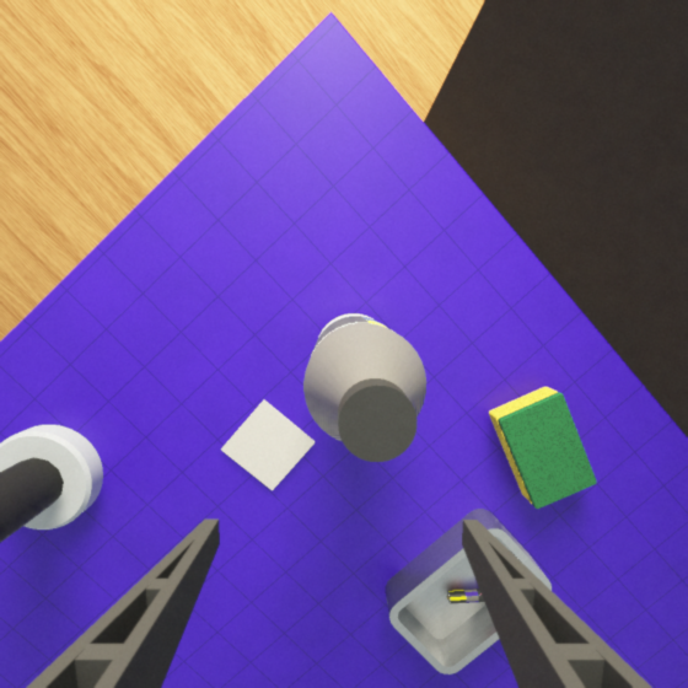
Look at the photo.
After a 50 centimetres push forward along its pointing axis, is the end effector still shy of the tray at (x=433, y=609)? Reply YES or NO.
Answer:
NO.
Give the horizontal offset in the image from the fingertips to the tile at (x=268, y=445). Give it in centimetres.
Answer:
6.7 centimetres to the left.
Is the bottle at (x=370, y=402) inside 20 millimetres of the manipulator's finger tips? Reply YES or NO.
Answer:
NO.
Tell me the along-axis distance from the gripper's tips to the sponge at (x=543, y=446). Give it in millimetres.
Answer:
Approx. 221 millimetres.
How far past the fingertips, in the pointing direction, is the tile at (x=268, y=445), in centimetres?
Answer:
Approx. 24.1 centimetres.
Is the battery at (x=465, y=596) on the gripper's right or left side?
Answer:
Right.
